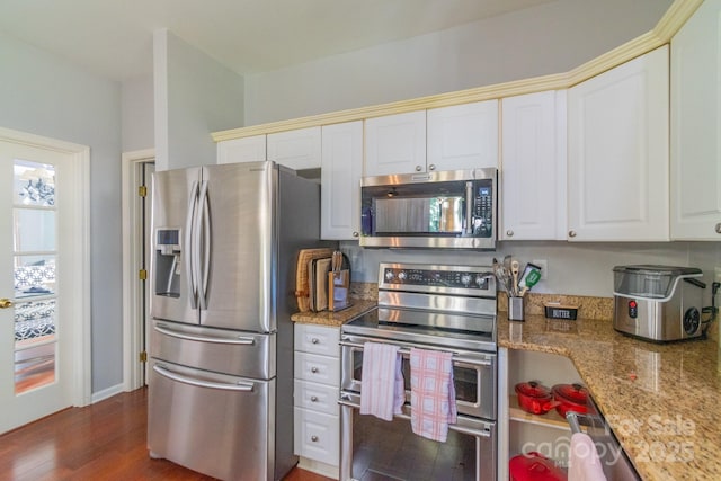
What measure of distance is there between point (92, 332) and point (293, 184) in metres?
2.34

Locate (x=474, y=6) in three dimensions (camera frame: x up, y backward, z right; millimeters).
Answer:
(1479, -2064, 722)

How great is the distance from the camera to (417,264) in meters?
2.19

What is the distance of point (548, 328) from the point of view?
1721 millimetres

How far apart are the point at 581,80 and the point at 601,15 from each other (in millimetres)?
668

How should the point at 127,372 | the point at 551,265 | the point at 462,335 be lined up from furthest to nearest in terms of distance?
the point at 127,372, the point at 551,265, the point at 462,335

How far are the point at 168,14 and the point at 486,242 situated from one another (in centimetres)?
246

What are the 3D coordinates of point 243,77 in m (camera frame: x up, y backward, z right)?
(1.49, -2.98, -1.06)

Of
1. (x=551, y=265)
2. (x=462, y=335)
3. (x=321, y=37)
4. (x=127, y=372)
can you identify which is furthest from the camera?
(x=127, y=372)

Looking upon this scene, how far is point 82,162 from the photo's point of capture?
2738 millimetres

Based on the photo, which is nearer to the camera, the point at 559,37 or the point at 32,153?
the point at 559,37

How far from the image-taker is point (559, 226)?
68.6 inches

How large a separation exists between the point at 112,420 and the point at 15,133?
2224mm

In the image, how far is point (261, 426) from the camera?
1758 millimetres

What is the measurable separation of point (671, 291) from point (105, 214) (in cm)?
391

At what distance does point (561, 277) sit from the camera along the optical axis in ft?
6.49

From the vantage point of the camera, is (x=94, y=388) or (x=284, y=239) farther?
(x=94, y=388)

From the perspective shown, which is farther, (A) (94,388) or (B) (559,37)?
(A) (94,388)

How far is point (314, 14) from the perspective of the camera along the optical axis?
213cm

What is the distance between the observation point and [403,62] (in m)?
2.42

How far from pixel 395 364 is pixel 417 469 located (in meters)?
0.56

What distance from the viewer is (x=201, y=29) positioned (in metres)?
2.29

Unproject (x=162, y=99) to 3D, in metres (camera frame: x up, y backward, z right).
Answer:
(0.97, -2.25, -1.36)
